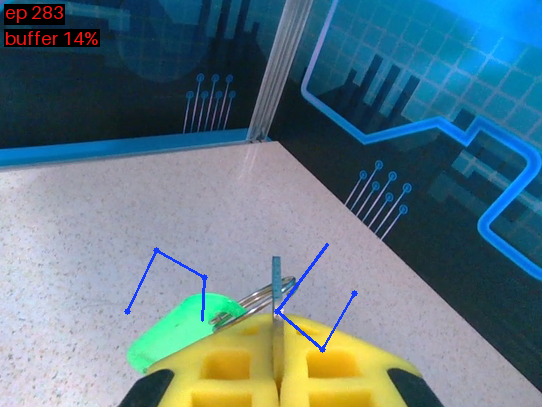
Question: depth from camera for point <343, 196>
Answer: 30.0 inches.

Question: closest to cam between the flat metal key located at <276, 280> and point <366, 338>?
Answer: The flat metal key located at <276, 280>.

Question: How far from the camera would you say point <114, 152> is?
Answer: 27.8 inches.

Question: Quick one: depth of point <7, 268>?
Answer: 16.7 inches.

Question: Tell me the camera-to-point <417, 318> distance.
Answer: 22.4 inches.

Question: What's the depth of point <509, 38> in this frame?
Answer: 19.1 inches.

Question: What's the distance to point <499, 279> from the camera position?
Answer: 21.6 inches.

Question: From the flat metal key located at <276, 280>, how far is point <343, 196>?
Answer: 28.4 inches.

